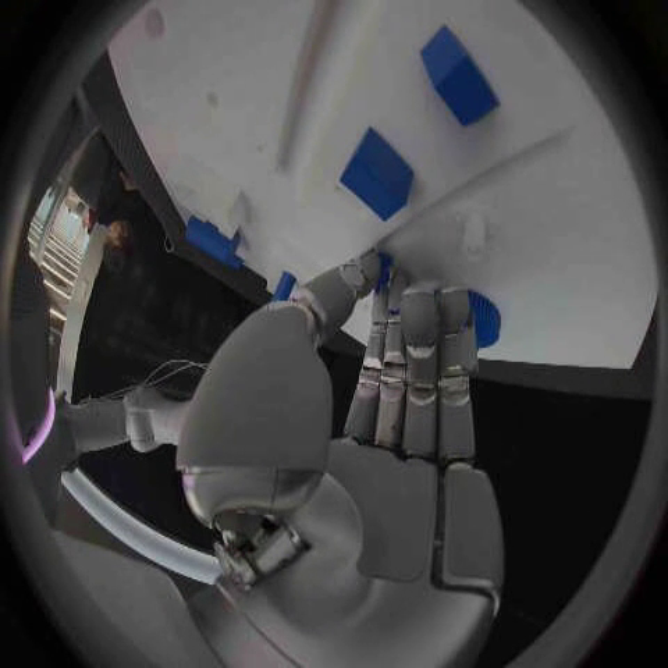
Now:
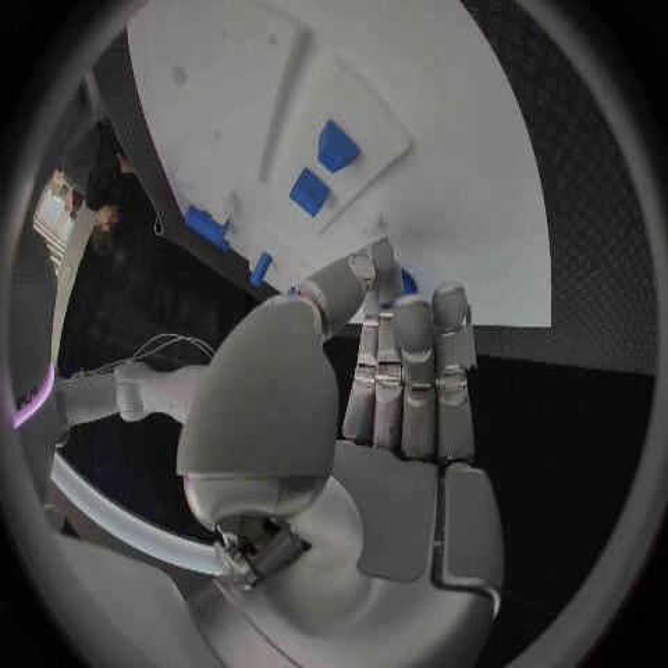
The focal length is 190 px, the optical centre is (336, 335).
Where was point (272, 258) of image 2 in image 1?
[295, 277]
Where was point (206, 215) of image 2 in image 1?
[211, 226]
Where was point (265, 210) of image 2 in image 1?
[286, 215]
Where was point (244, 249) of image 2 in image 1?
[260, 266]
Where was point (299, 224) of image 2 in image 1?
[339, 233]
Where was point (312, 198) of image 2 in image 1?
[385, 183]
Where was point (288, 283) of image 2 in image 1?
hidden
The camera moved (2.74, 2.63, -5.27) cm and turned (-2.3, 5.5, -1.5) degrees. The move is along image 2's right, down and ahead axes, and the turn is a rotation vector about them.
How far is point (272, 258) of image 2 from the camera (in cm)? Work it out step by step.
Same point in image 1: (295, 277)
Lens distortion: too large to triangulate
Estimated depth ≈ 25.0 cm
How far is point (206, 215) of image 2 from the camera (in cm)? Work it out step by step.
Same point in image 1: (211, 226)
Lens distortion: too large to triangulate
Estimated depth ≈ 20.7 cm
